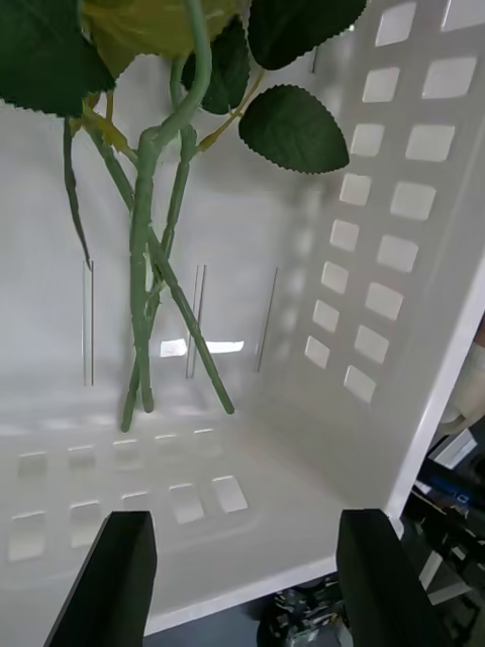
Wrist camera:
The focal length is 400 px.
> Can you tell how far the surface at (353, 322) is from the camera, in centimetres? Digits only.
22.3
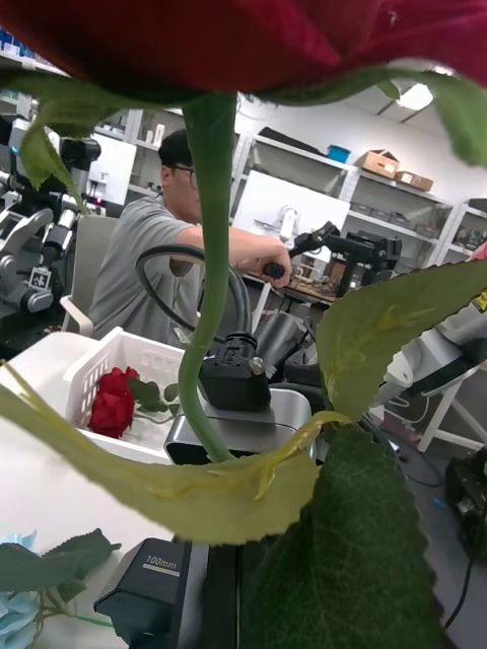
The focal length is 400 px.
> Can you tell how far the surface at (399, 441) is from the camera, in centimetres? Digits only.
271.3
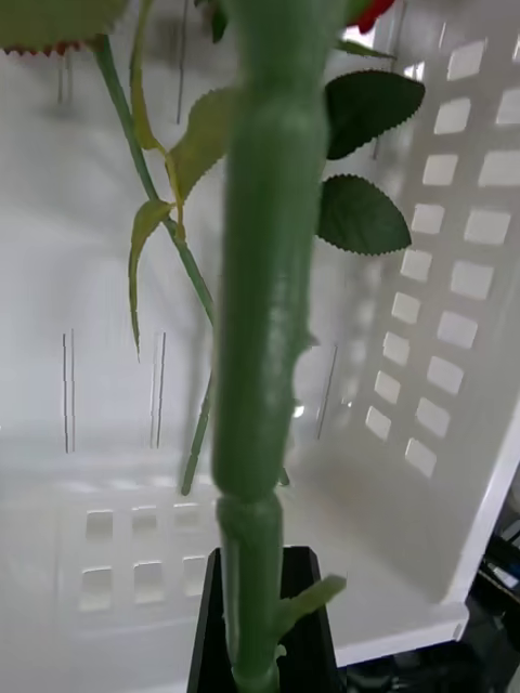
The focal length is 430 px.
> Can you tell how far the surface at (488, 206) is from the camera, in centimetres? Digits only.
19.4
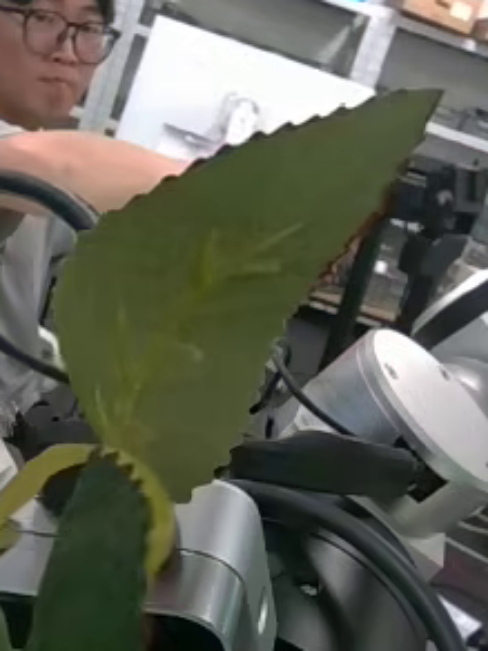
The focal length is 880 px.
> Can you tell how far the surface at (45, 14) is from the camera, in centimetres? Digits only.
102.3
